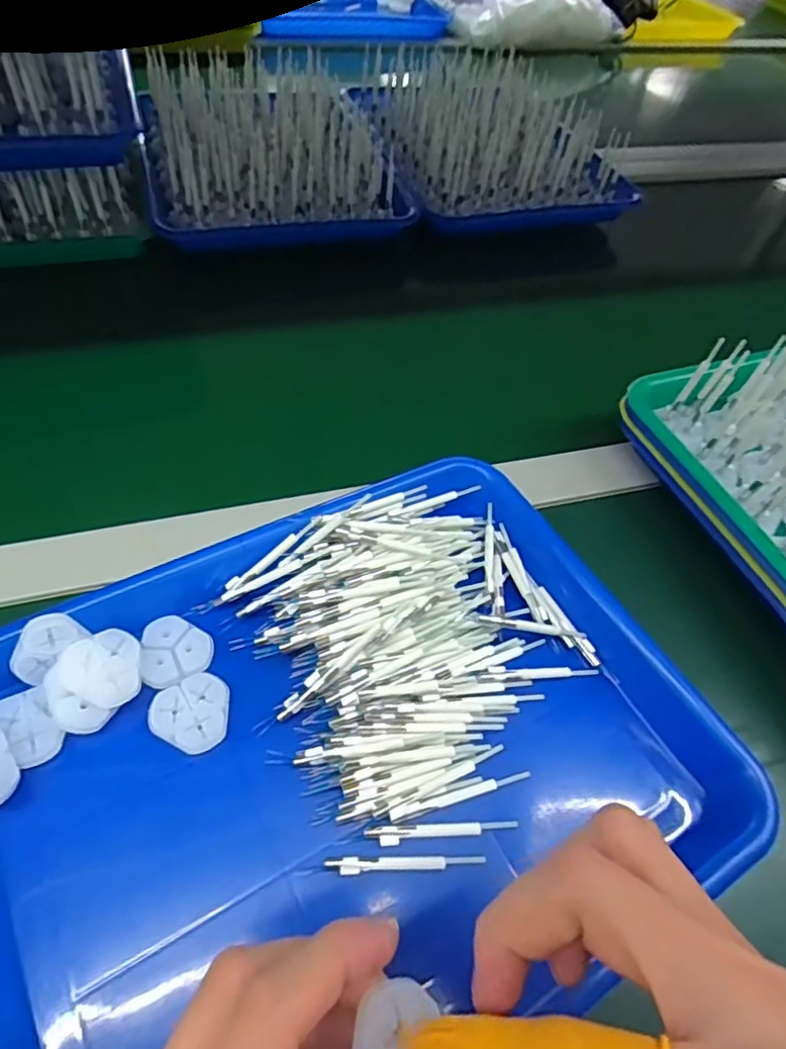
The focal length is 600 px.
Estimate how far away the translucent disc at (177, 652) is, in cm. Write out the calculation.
Endpoints: (140, 650), (214, 650)
Physical size ~ 3.7 cm
Size in pixels = 214 - 140 = 74 px
Depth = focal length * physical size / size in pixels = 600 * 3.7 / 74 = 30.0 cm
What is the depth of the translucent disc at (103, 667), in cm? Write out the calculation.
Endpoints: (56, 672), (140, 672)
Physical size ~ 3.9 cm
Size in pixels = 140 - 56 = 84 px
Depth = focal length * physical size / size in pixels = 600 * 3.9 / 84 = 27.9 cm
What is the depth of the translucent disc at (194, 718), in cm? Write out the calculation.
Endpoints: (195, 673), (195, 755)
Physical size ~ 3.9 cm
Size in pixels = 755 - 673 = 82 px
Depth = focal length * physical size / size in pixels = 600 * 3.9 / 82 = 28.5 cm
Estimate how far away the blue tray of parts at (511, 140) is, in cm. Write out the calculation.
Endpoints: (349, 90), (639, 199)
Physical size ~ 32.9 cm
Size in pixels = sqrt((639 - 349)**2 + (199 - 90)**2) = 310 px
Depth = focal length * physical size / size in pixels = 600 * 32.9 / 310 = 63.7 cm
